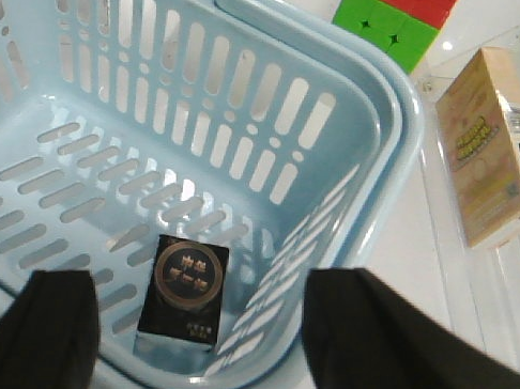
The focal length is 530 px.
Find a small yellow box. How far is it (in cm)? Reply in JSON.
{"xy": [485, 121], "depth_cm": 43.9}
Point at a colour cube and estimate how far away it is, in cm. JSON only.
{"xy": [397, 3], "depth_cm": 46.5}
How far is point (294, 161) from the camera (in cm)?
37.4
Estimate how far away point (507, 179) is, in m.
0.40
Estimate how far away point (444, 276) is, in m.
0.44
